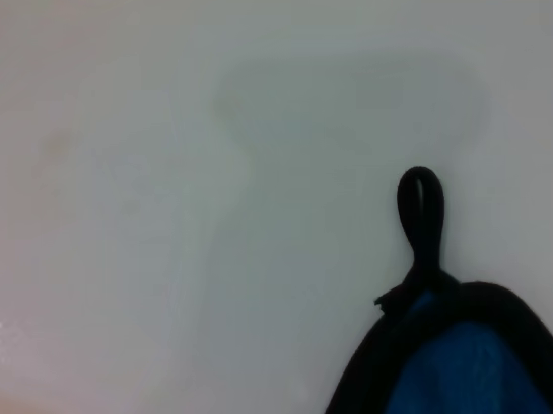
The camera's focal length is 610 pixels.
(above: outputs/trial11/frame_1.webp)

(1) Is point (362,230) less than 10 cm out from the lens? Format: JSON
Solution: {"value": false}
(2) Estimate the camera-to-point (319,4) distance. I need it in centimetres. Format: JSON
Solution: {"value_cm": 26.0}
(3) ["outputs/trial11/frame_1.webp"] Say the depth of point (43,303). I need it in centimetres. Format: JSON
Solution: {"value_cm": 22.7}
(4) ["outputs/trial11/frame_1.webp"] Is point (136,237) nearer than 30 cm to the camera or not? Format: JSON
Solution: {"value": true}
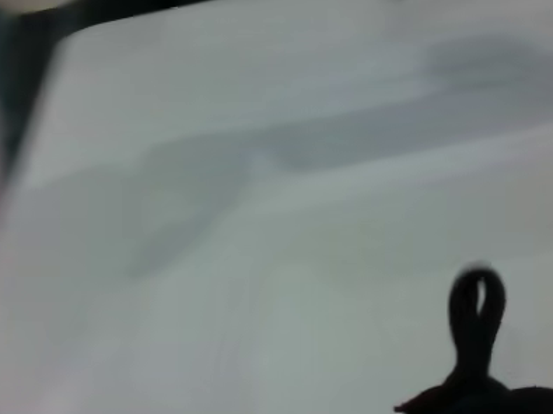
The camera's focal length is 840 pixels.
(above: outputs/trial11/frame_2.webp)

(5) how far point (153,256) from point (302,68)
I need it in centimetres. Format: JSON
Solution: {"value_cm": 19.8}
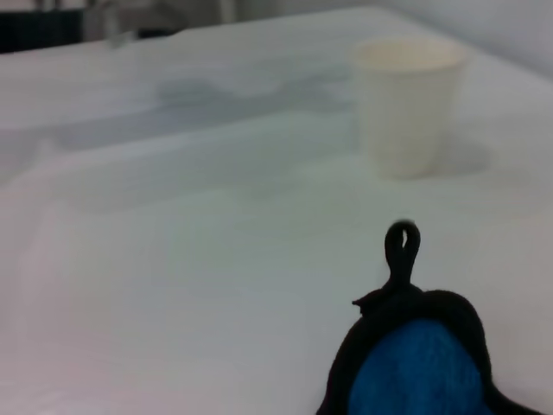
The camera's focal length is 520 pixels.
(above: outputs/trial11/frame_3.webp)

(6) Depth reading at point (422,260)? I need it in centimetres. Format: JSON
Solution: {"value_cm": 29.0}
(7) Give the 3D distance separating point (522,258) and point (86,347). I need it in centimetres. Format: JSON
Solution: {"value_cm": 23.0}
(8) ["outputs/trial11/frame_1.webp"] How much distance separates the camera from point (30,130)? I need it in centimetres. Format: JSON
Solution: {"value_cm": 25.9}
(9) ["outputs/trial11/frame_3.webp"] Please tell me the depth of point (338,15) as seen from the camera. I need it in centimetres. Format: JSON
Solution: {"value_cm": 72.7}
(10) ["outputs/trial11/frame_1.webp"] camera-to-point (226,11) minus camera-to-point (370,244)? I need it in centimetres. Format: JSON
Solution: {"value_cm": 5.3}
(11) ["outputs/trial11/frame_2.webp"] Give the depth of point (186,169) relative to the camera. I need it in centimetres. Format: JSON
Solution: {"value_cm": 44.4}
